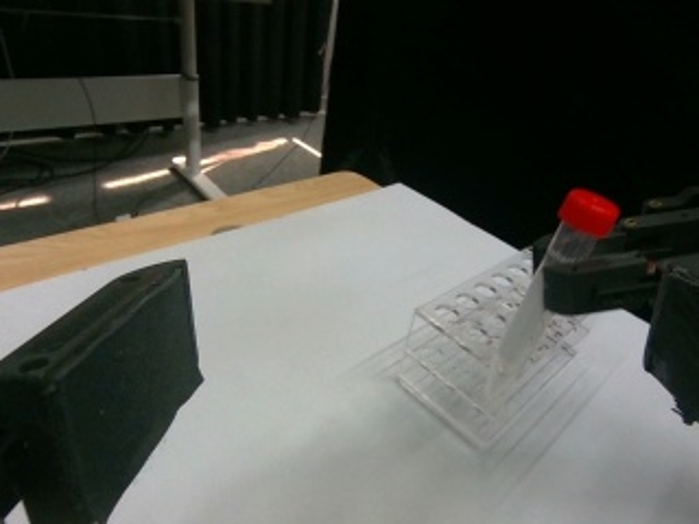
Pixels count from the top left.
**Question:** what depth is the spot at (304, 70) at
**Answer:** 253.8 centimeters

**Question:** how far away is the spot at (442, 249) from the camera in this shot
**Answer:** 52.9 centimeters

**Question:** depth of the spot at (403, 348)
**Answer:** 38.9 centimeters

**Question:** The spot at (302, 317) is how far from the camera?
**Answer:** 40.2 centimeters

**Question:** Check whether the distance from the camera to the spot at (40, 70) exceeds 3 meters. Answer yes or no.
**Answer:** No

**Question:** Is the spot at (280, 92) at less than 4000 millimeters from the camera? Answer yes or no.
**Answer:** Yes

